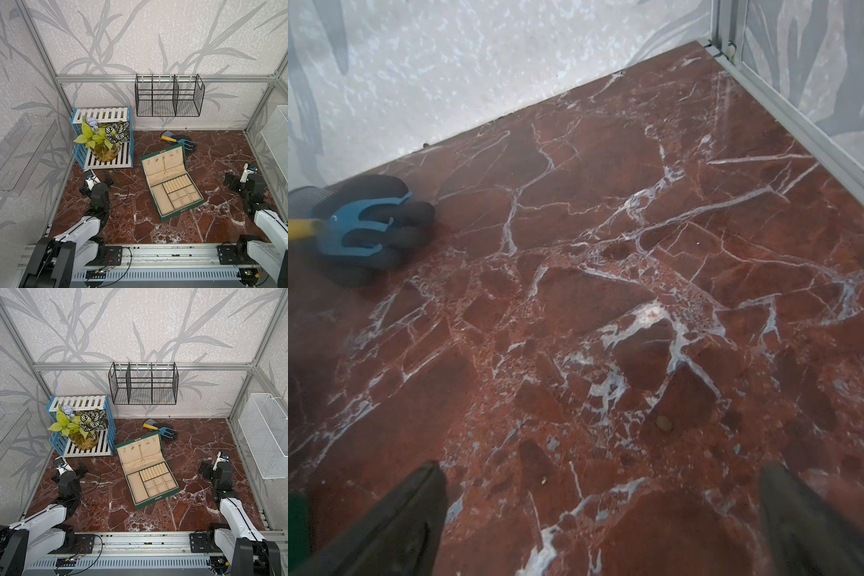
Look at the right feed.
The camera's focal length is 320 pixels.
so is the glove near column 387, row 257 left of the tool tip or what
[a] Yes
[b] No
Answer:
[a]
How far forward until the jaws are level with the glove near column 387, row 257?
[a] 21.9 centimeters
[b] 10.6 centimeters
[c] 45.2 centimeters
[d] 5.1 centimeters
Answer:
[a]
